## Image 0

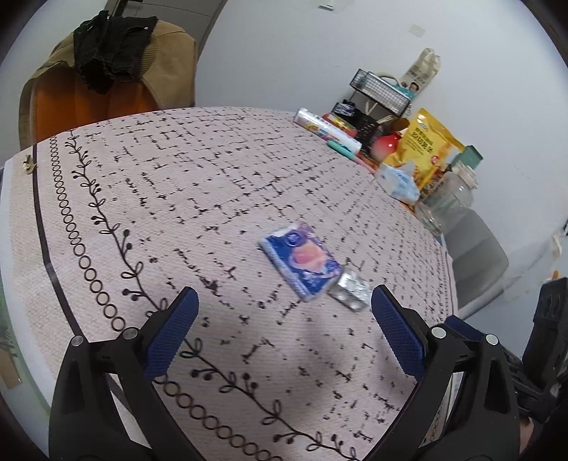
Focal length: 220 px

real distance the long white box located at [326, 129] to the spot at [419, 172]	36.7 centimeters
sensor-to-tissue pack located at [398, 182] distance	49.9 centimeters
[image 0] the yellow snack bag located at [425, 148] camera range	59.6 centimeters
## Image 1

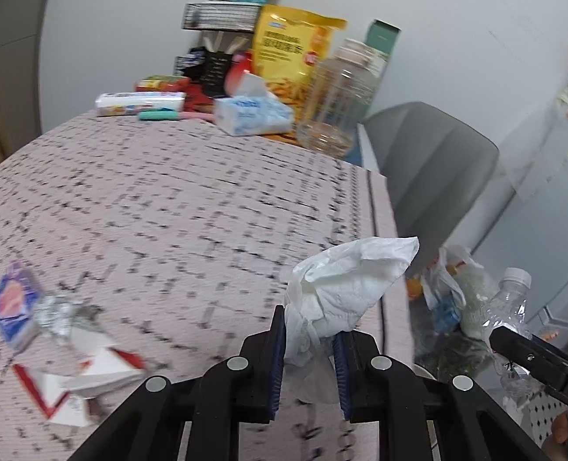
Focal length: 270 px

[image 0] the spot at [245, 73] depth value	112.6 centimeters
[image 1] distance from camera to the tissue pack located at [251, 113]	45.1 centimeters
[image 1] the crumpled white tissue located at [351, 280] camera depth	9.9 centimeters
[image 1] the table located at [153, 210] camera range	27.3 centimeters
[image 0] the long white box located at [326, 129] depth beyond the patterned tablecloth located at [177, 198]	34.6 centimeters
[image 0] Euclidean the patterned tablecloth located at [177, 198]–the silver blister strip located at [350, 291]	19.2 centimeters
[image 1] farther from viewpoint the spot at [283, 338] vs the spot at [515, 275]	the spot at [515, 275]
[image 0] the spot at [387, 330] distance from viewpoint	8.9 centimeters
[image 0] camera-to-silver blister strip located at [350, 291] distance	19.6 centimeters
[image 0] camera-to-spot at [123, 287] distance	12.0 centimeters
